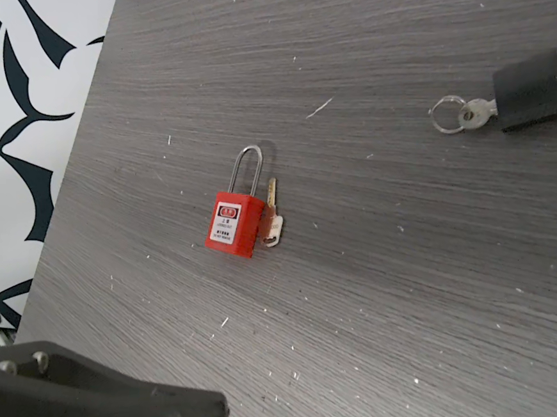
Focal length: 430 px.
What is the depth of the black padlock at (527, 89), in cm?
22.9
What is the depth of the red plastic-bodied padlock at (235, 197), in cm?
35.8
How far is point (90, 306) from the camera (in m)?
0.52
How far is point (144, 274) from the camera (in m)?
0.45
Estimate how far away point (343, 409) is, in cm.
26.9
